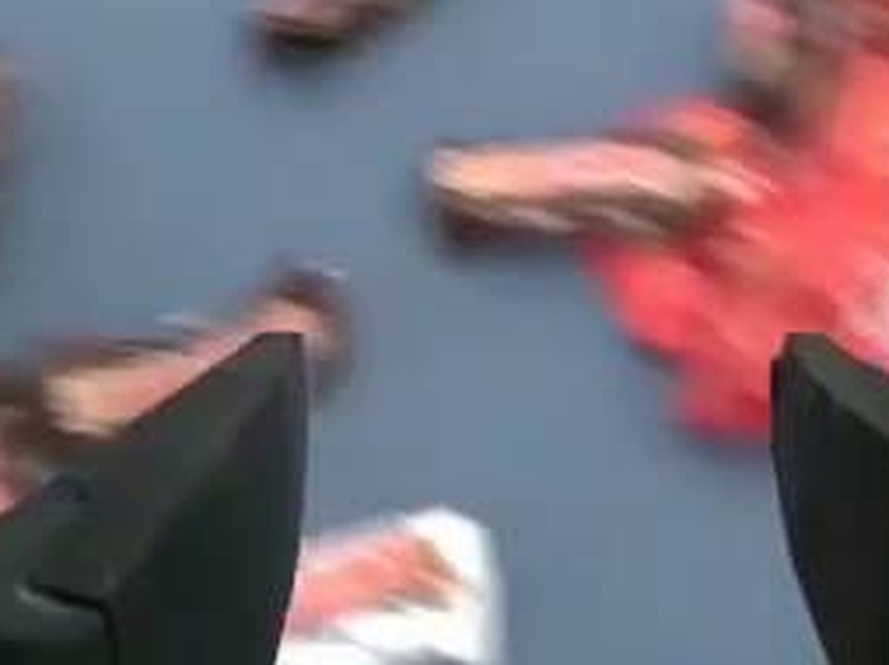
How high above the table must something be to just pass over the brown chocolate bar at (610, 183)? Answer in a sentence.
Its top is 1.9 centimetres up.
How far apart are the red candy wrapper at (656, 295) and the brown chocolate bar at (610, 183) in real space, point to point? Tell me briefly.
Just about 3.8 centimetres.
